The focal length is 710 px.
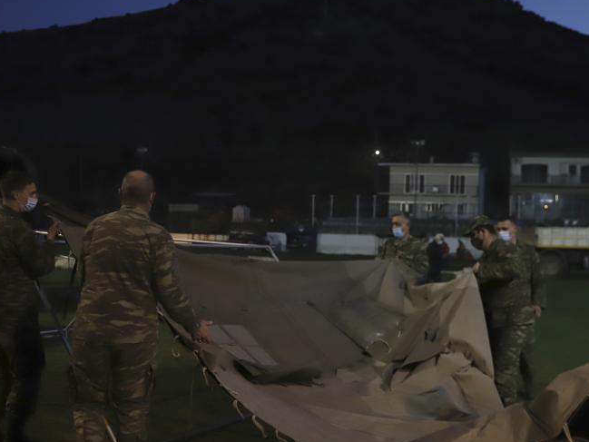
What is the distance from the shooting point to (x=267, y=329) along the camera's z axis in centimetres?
596

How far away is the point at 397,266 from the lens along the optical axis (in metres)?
7.42

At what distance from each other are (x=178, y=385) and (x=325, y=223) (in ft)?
128

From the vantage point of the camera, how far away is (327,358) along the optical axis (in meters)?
6.08

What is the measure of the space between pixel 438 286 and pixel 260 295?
179 cm

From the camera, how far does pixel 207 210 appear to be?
53.5 meters

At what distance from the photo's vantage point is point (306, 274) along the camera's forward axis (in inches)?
263

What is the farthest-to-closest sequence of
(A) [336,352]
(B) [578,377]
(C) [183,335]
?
1. (A) [336,352]
2. (C) [183,335]
3. (B) [578,377]

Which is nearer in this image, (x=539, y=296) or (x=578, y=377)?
(x=578, y=377)

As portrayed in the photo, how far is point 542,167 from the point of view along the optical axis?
169 feet

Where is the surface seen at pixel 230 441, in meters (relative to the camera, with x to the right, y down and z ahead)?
(-0.50, 1.75, 5.68)

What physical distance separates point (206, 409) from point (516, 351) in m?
2.97

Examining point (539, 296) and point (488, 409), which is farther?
point (539, 296)

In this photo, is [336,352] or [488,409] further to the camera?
[336,352]

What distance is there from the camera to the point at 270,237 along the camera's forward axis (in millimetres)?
37359

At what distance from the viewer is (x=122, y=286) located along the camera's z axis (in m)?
3.95

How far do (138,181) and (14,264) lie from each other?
1.57 m

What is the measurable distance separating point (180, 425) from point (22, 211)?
225cm

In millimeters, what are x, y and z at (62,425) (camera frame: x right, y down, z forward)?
(-1925, 1697, 6053)

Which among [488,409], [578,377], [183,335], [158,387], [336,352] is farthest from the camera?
[158,387]

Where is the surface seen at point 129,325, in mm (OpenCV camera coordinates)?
(-899, 569, 3940)

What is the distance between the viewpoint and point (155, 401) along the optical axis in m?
6.96

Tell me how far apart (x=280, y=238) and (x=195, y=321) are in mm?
33188
